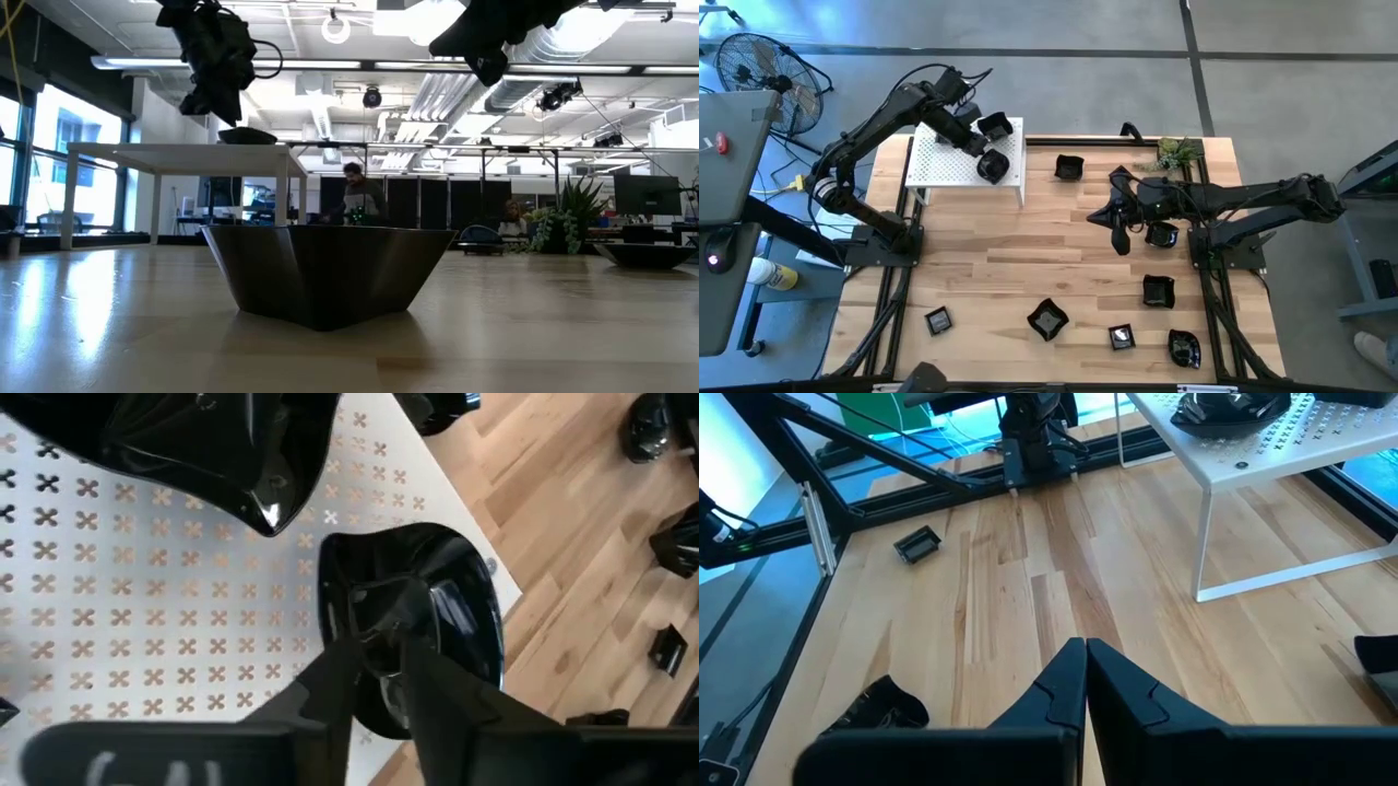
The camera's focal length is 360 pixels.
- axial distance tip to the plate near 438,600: 0.031 m.
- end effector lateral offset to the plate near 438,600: Right by 0.023 m.
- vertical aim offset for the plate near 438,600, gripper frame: Up by 0.006 m.
